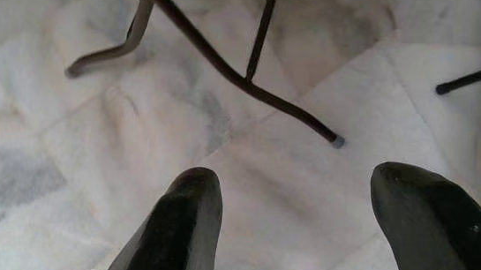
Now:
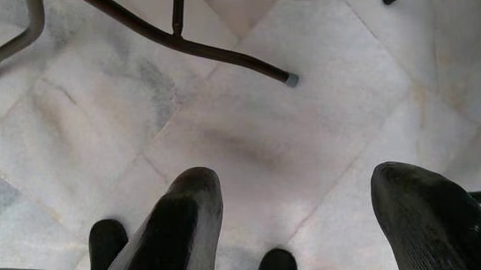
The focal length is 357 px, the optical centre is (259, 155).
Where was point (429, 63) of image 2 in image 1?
[469, 157]
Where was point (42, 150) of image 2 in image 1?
[98, 148]
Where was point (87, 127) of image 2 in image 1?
[143, 138]
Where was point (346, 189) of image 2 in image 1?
[367, 256]
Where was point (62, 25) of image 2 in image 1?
[145, 44]
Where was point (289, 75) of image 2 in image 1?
[336, 136]
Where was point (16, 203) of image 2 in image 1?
[60, 190]
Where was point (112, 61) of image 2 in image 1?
[180, 85]
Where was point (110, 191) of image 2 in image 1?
[147, 200]
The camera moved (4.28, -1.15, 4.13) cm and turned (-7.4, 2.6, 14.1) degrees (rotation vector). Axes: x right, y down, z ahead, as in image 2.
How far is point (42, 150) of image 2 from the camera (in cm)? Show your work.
Same point in image 1: (98, 148)
Lens distortion: small
With the camera's turn undone = (98, 148) rotated by (7.4, -2.6, -14.1) degrees = (75, 144)
Parallax in x = 75 - 42 = 33 px
Pixels from centre = 75 - 259 = -184 px
Depth = (focal length * move right - pixels from centre * move ahead) / parallax = (357 * 4.28 - (-184) * 4.13) / 33 = (1527.96 - (-759.92)) / 33 = 2287.88 / 33 = 69.3 cm
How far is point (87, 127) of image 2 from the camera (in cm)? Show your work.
Same point in image 1: (143, 138)
Lens distortion: small
With the camera's turn undone = (143, 138) rotated by (7.4, -2.6, -14.1) degrees = (117, 123)
Parallax in x = 117 - 87 = 30 px
Pixels from centre = 117 - 259 = -142 px
Depth = (focal length * move right - pixels from centre * move ahead) / parallax = (357 * 4.28 - (-142) * 4.13) / 30 = (1527.96 - (-586.46)) / 30 = 2114.42 / 30 = 70.5 cm
